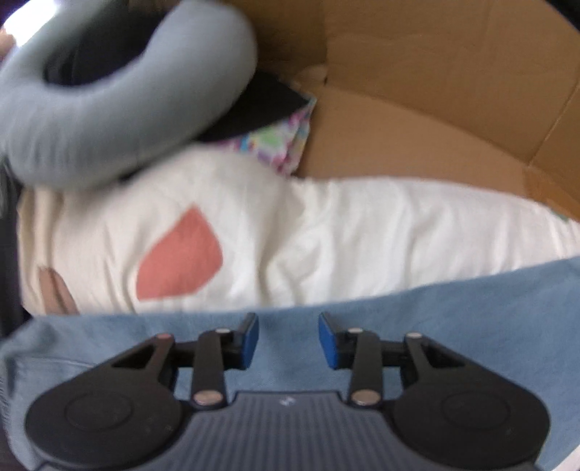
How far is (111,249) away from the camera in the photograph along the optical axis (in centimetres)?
18.8

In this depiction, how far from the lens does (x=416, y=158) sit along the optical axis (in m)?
0.258

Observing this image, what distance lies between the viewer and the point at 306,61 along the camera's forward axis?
0.304 meters

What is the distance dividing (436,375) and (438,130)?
1.004ft

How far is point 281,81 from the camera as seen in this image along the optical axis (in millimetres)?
276

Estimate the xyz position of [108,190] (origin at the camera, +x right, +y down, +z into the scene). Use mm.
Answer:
(-159, -57, 193)

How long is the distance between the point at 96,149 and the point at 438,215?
0.303m

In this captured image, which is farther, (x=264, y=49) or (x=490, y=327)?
(x=264, y=49)

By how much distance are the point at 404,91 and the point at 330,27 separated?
0.398 ft

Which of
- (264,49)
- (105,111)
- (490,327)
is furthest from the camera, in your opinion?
(264,49)

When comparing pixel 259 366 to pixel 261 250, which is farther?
pixel 261 250

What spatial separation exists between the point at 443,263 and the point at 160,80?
0.282 meters

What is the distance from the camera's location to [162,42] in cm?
15.2

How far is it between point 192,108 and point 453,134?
293 millimetres

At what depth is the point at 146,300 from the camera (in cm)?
18.6

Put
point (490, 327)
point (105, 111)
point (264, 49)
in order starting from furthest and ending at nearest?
point (264, 49) → point (490, 327) → point (105, 111)

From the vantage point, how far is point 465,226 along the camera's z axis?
0.692 feet

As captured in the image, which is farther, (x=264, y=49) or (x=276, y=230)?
(x=264, y=49)

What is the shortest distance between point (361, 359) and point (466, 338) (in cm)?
16.1

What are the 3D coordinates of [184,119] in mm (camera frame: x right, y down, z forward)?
(-86, -113, 190)

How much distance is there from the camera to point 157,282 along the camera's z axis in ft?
0.609

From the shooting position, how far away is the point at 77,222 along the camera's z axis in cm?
19.3

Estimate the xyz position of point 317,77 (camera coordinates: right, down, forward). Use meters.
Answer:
(0.040, -0.245, 0.310)
